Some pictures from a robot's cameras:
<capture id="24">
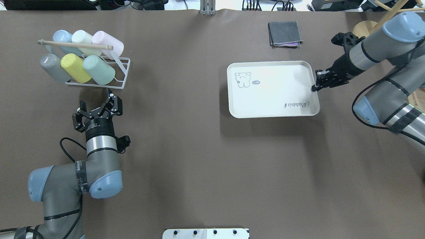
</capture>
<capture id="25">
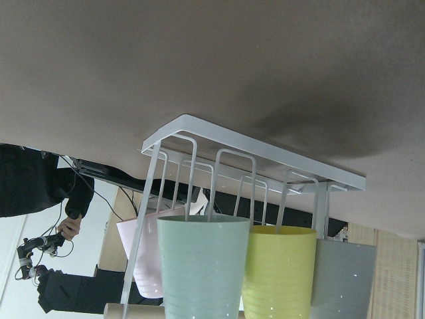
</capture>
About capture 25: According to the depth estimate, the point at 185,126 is 0.25 m from the camera.
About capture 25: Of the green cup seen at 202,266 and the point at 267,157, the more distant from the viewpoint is the point at 267,157.
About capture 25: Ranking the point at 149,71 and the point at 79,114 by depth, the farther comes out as the point at 79,114.
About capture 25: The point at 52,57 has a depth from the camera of 0.20 m.
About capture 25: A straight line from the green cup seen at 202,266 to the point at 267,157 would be 0.12 m long.
